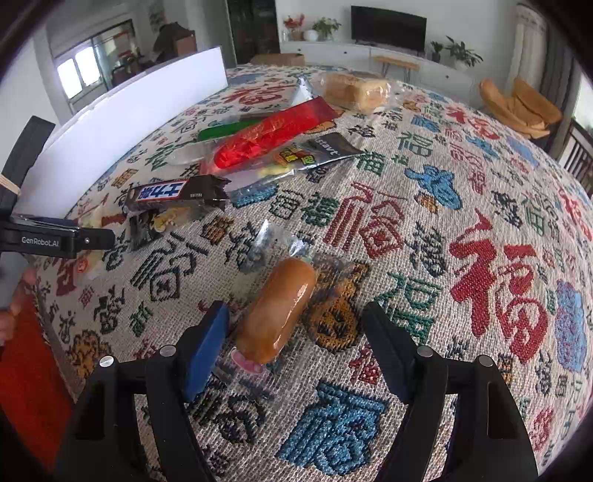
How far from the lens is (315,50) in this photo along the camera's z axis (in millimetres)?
2035

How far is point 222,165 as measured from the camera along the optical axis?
0.18m

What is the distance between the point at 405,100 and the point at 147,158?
422mm

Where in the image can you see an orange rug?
[22,371]

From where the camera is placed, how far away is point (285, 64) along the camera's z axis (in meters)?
2.04

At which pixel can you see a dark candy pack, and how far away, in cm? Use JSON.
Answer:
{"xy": [315, 156], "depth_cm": 18.4}

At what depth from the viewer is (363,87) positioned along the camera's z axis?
0.23 metres

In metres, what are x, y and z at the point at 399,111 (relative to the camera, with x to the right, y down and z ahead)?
(0.161, -0.204, 0.277)

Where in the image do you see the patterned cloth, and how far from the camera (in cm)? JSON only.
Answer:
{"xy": [482, 230], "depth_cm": 14.6}

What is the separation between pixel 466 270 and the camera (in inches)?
5.05

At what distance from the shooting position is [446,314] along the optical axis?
11.1 cm

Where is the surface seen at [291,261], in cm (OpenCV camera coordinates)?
(-0.1, 0.9, 12.4)

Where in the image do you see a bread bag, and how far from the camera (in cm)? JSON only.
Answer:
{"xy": [356, 91], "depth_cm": 23.4}

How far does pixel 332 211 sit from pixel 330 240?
0.03m

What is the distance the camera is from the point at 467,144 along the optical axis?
0.23 m

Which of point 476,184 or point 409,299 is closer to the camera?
point 409,299

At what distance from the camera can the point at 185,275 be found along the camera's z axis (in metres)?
0.14

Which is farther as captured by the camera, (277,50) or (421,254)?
(277,50)

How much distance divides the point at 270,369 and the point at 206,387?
3.8 centimetres

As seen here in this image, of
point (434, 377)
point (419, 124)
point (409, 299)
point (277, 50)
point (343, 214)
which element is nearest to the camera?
point (434, 377)
